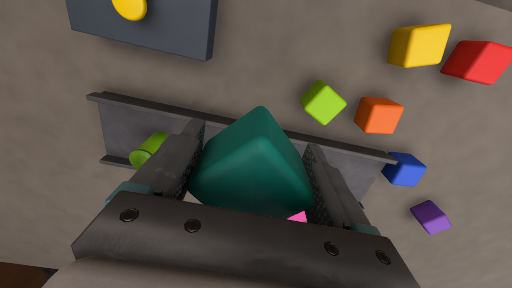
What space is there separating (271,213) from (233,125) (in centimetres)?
6.0

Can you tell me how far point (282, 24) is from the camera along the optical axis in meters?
0.326

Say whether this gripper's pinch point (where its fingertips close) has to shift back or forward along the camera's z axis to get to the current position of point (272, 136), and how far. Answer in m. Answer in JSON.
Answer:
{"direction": "back", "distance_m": 0.052}

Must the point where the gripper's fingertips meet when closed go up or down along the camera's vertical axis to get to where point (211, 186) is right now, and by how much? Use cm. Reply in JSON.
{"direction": "down", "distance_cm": 2.0}

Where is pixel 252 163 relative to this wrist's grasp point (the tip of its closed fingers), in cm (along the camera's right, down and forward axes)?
(0.0, 0.7, -5.9)

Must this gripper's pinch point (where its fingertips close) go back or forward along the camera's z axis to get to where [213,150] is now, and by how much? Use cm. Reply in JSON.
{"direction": "back", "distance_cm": 3.6}

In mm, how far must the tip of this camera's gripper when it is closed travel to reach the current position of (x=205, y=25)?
230

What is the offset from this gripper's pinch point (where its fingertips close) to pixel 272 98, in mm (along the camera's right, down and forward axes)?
(34, -92, 234)

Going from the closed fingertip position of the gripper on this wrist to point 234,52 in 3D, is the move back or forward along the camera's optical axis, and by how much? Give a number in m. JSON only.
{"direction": "forward", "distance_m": 0.195}

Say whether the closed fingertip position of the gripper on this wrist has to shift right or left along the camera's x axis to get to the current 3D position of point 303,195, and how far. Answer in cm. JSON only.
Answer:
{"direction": "right", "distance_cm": 2.7}

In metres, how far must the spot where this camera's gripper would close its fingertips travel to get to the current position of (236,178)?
0.057

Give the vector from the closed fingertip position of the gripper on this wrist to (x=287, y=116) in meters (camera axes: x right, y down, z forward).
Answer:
(0.066, -0.059, 0.252)

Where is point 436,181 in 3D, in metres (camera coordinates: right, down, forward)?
(0.442, 0.092, 0.482)

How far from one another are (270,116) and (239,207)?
59 millimetres

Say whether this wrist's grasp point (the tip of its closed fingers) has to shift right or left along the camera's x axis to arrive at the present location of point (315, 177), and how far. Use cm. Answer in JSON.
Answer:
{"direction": "right", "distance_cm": 3.7}

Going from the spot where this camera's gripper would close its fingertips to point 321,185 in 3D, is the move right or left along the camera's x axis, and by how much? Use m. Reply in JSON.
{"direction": "right", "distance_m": 0.038}

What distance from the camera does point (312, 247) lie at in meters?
0.060

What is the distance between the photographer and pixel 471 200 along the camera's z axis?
510 mm

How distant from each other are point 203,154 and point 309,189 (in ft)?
0.221

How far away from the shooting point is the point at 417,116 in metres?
0.401
